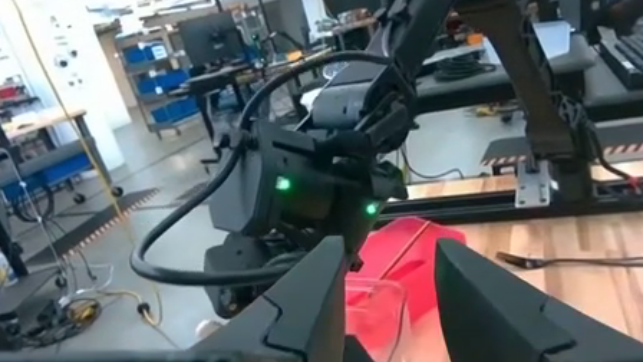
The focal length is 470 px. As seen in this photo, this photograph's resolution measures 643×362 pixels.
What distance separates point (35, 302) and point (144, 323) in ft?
3.268

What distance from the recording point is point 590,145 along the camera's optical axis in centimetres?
62.7

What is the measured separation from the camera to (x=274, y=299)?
7.4 centimetres

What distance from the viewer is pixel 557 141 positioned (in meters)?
0.613

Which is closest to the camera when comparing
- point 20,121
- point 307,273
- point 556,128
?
point 307,273

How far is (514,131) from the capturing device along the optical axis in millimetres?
3428

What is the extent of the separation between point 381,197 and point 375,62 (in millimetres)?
112

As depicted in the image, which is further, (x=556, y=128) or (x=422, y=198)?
(x=422, y=198)

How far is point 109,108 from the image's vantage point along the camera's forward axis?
550.0 cm

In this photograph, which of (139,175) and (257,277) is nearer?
(257,277)

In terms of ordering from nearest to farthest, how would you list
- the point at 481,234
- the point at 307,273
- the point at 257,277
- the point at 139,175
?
the point at 307,273 < the point at 257,277 < the point at 481,234 < the point at 139,175

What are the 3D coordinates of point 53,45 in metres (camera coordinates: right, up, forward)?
(-2.780, 1.416, 4.961)

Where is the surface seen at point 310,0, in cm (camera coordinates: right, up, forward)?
(-11.5, 206.1, 529.7)

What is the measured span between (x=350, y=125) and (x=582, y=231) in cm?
44.0

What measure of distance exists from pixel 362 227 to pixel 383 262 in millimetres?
298

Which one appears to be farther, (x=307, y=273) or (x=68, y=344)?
(x=68, y=344)

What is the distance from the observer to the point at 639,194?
2.034ft

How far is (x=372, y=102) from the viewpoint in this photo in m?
0.346

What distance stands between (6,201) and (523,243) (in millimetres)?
3946

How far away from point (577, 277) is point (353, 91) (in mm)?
379

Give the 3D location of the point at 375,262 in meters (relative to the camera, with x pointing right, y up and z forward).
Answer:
(0.075, -0.110, 0.634)

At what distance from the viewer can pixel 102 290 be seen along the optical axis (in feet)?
9.598

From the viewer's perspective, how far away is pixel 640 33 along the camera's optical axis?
1.213 metres
